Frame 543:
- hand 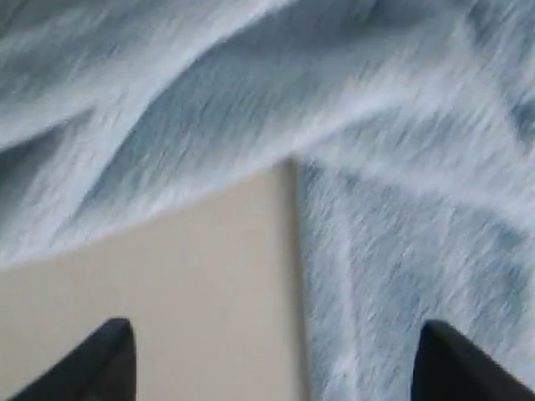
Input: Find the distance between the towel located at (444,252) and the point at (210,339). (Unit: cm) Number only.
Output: 11.0
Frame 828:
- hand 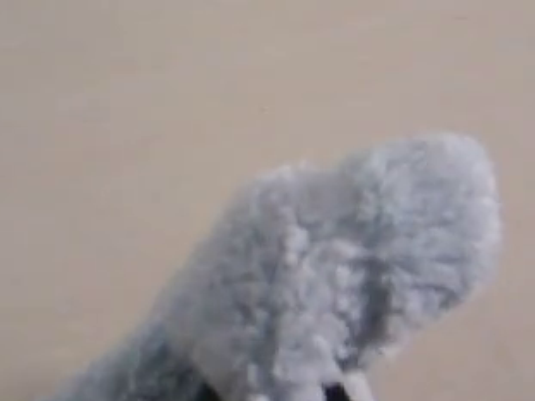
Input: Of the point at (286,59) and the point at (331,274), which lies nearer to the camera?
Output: point at (331,274)
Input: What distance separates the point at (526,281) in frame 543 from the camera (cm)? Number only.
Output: 28.2
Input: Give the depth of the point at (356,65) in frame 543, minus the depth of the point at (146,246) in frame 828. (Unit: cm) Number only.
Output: -15.4
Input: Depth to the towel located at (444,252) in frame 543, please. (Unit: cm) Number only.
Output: 26.8
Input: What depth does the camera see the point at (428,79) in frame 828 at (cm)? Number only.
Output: 42.1
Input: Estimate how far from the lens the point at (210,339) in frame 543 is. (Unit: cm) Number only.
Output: 25.3
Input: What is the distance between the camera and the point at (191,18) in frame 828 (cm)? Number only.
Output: 45.3
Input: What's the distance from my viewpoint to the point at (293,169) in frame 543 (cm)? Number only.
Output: 24.6
